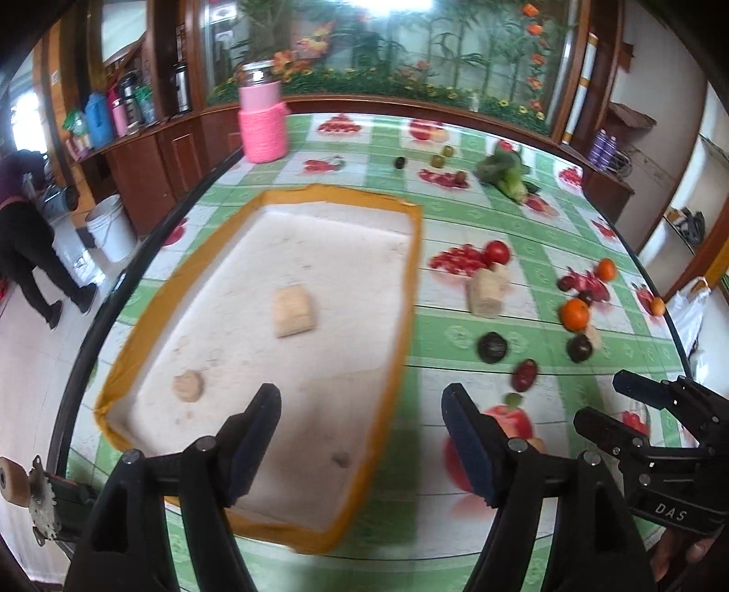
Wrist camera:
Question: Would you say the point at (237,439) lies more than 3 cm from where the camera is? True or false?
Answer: True.

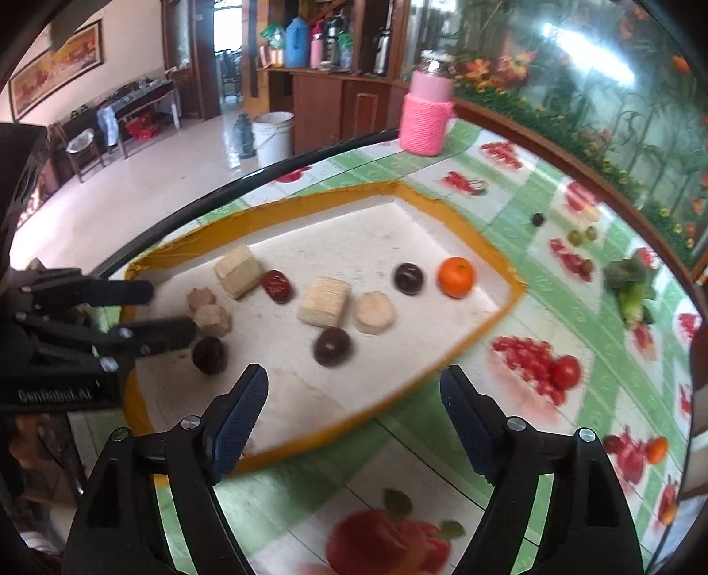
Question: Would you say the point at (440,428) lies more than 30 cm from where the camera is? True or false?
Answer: False.

